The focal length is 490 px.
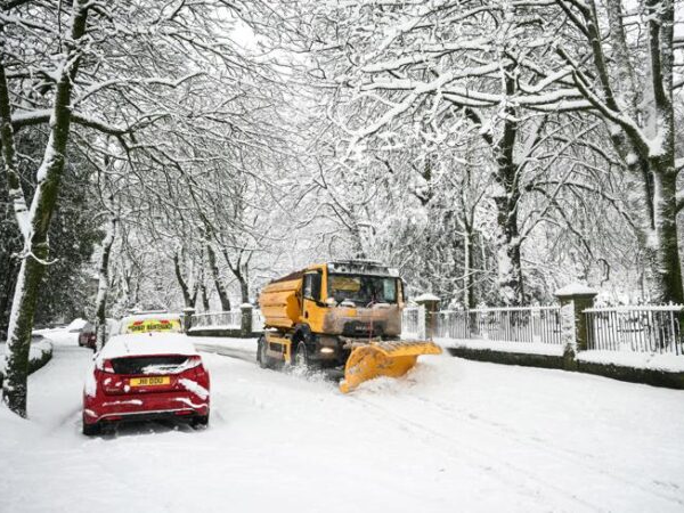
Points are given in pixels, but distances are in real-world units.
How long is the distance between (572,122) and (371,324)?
957 cm

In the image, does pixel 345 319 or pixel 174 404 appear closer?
pixel 174 404

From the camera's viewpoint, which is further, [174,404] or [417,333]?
[417,333]

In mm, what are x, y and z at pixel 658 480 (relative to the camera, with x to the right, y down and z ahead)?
(3294, 2334, 4966)

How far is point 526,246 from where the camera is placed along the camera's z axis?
23.7 meters

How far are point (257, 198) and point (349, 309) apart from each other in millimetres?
3407

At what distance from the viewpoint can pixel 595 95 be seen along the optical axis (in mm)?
10410

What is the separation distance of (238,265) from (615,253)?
75.3ft

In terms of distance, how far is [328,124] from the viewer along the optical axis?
13.9 meters

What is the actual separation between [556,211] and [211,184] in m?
13.9

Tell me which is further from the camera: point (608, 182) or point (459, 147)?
point (608, 182)

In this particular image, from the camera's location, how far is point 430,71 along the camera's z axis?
1332 centimetres

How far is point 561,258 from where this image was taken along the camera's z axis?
1941cm

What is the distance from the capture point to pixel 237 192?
1132 centimetres

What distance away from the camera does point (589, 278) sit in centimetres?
2242

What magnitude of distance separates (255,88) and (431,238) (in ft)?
34.0

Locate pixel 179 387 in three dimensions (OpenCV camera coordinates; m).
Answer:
(-2.27, 1.83, 6.96)

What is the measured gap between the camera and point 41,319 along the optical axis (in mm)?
23504

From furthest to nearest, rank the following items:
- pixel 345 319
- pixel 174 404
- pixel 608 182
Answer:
pixel 608 182 → pixel 345 319 → pixel 174 404

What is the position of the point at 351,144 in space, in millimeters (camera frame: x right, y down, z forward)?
(173, -1952, 8524)

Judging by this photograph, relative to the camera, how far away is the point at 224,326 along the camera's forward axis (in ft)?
104

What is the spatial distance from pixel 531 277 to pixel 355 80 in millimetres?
13701

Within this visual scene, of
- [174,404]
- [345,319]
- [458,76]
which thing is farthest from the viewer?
[345,319]
